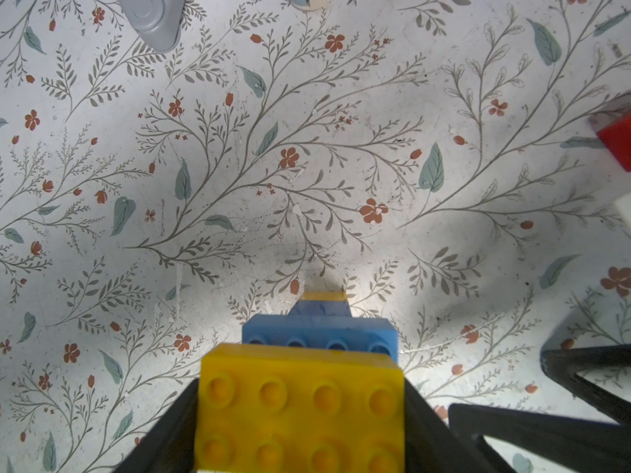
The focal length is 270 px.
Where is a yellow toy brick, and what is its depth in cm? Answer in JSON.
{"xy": [301, 412], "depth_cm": 7.5}
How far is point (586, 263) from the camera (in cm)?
18.0
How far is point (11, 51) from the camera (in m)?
0.252
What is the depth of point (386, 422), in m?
0.073
